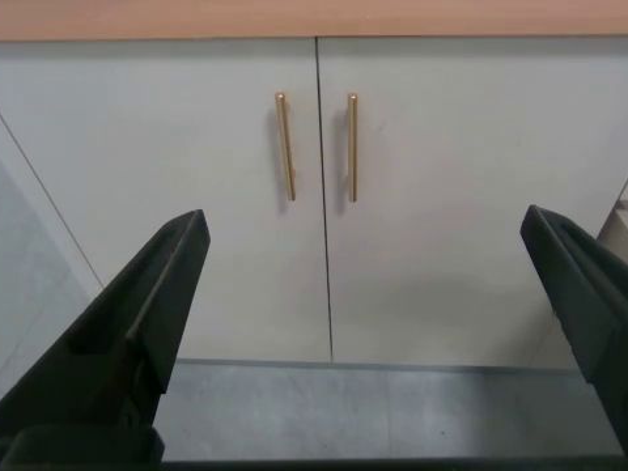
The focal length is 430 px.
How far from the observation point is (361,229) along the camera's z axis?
24.45 inches

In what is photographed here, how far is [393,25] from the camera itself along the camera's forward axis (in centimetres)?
41.9

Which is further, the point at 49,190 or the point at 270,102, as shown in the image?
the point at 49,190

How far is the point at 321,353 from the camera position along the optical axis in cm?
84.7

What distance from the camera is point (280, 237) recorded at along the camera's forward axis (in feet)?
2.10

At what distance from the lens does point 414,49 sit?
442mm

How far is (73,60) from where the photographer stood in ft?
1.59

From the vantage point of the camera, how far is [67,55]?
0.48 metres

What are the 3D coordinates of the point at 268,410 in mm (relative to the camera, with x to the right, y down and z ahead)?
(-96, 370, 902)

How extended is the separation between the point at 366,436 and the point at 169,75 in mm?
742

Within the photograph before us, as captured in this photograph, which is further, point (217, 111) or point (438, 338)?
point (438, 338)

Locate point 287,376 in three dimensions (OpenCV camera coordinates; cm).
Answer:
(-6.0, 31.5, 95.6)

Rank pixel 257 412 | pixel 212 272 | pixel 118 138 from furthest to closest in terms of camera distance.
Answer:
pixel 257 412 → pixel 212 272 → pixel 118 138

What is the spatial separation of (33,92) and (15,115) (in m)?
0.05

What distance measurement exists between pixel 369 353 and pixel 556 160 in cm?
49.7

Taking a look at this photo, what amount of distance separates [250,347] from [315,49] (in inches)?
23.17

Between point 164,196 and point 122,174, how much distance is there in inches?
2.35

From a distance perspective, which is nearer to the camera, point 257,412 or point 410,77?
point 410,77

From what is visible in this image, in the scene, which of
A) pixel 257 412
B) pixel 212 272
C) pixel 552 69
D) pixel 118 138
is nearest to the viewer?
pixel 552 69

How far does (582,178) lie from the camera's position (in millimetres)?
535

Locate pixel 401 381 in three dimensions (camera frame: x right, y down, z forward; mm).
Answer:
(192, 323, 929)

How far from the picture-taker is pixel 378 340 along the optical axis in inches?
31.70

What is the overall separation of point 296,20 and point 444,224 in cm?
33.5
